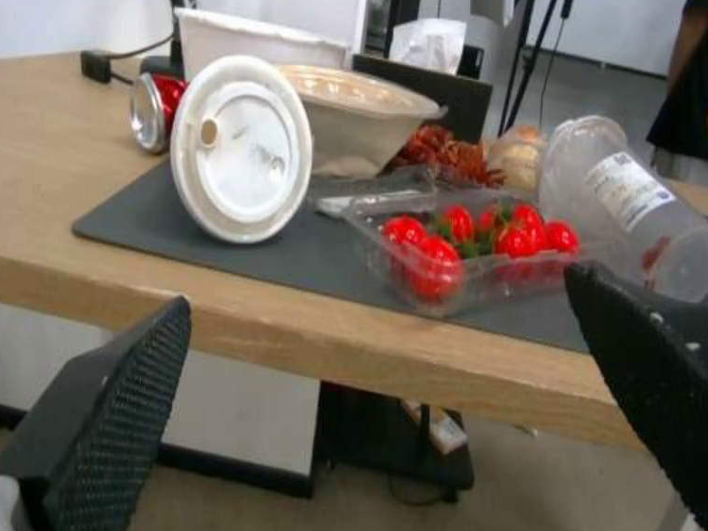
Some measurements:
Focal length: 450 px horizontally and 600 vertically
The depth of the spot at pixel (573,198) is 37.6 cm.
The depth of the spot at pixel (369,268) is 28.5 cm.
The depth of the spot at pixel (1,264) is 22.3 cm.
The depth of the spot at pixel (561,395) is 22.6 cm.
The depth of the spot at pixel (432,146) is 52.1 cm.
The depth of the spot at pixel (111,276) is 22.7 cm.
